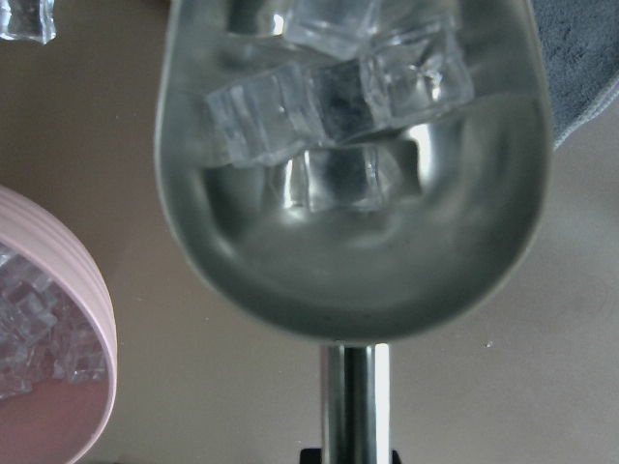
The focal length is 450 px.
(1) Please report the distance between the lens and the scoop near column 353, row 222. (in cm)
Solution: 11.5 centimeters.
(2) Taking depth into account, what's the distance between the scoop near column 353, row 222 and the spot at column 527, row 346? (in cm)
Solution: 36.2 centimeters.
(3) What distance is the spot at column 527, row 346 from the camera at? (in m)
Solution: 0.406 meters.
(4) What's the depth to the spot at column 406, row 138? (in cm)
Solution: 11.9 centimeters.
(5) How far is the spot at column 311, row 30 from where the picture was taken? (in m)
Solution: 0.118 meters.
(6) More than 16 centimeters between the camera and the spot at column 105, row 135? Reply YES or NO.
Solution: YES.
